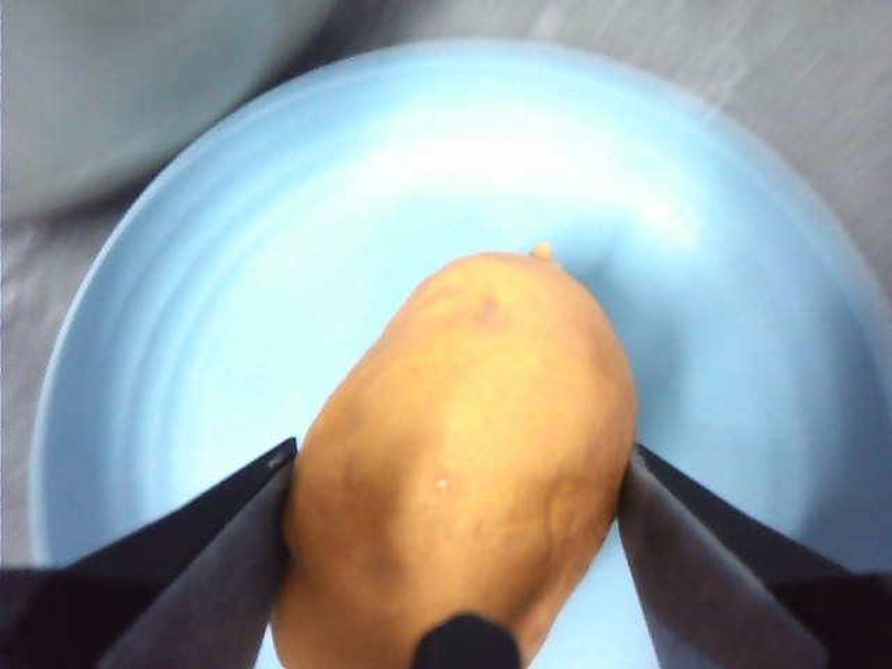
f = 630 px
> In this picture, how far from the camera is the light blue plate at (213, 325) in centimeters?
About 17.7 cm.
